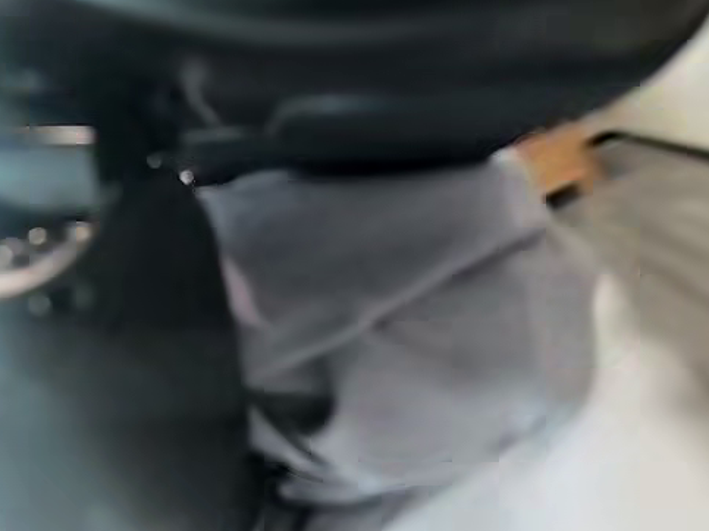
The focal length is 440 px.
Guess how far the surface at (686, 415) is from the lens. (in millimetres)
around 117 millimetres

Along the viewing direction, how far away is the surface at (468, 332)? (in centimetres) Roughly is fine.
around 10 centimetres

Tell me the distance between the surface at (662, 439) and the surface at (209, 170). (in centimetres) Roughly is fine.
around 12 centimetres

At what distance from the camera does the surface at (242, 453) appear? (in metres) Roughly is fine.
around 0.07 metres

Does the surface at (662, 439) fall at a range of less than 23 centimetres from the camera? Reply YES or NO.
YES

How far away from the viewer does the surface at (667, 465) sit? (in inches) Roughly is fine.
around 4 inches

